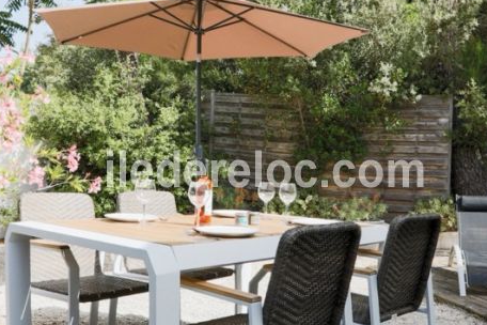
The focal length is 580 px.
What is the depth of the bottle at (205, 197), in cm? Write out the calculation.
Edge pixels: (204, 175), (204, 225)
Real span ≈ 25.2 cm
Span in pixels = 225 - 175 = 50 px
Depth = focal length · real span / span in pixels = 580 · 25.2 / 50 = 292.3 cm
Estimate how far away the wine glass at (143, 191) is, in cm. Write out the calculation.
Edge pixels: (143, 177), (148, 221)
Real span ≈ 28.7 cm
Span in pixels = √((148 - 143)² + (221 - 177)²) = 44 px
Depth = focal length · real span / span in pixels = 580 · 28.7 / 44 = 378.3 cm
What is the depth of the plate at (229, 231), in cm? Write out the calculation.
Edge pixels: (195, 230), (256, 232)
Real span ≈ 26.4 cm
Span in pixels = √((256 - 195)² + (232 - 230)²) = 61 px
Depth = focal length · real span / span in pixels = 580 · 26.4 / 61 = 251.0 cm
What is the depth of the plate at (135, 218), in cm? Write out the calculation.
Edge pixels: (103, 216), (159, 219)
Real span ≈ 29.8 cm
Span in pixels = √((159 - 103)² + (219 - 216)²) = 56 px
Depth = focal length · real span / span in pixels = 580 · 29.8 / 56 = 308.6 cm
